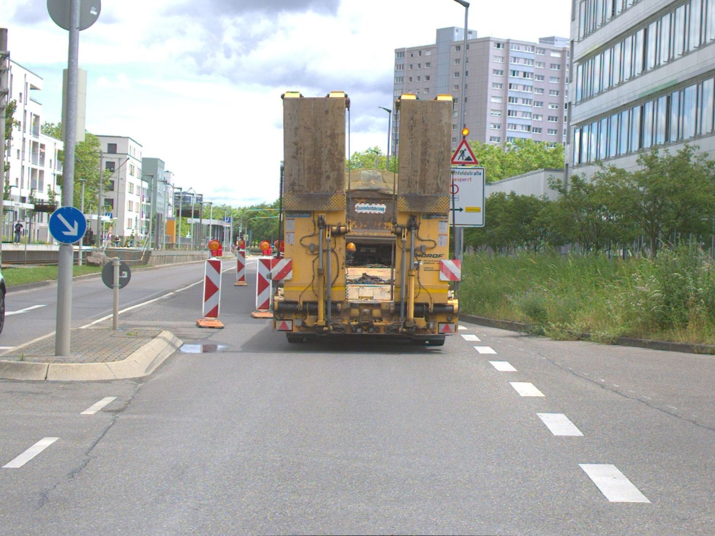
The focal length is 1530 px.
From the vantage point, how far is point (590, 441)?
39.1 feet

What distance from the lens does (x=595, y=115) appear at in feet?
257

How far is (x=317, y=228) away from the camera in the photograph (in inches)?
799

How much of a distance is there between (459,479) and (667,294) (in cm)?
1452

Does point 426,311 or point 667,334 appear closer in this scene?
point 426,311

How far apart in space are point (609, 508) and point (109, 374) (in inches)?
330

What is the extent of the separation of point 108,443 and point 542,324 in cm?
1526

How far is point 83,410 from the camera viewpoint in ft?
44.6

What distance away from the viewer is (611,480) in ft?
33.0

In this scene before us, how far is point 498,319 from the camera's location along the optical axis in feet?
94.6

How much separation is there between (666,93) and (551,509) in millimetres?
54998

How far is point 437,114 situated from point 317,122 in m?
1.58

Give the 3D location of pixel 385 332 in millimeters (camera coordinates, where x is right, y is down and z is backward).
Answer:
(377, 857, -20423)

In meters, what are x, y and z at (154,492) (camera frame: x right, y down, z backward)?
(-1.23, 1.36, -9.35)

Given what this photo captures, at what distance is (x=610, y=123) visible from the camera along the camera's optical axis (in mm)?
73870

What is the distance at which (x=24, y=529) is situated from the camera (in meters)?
8.05

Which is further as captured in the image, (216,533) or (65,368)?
(65,368)

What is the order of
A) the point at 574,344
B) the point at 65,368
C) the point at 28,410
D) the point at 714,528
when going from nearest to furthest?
the point at 714,528 < the point at 28,410 < the point at 65,368 < the point at 574,344

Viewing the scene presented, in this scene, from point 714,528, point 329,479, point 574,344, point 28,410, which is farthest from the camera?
point 574,344

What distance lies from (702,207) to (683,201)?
59 cm

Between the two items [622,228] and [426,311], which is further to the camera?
[622,228]

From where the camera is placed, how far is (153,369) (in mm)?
17033

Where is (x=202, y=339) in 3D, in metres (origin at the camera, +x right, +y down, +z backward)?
(-2.35, 1.08, -23.30)
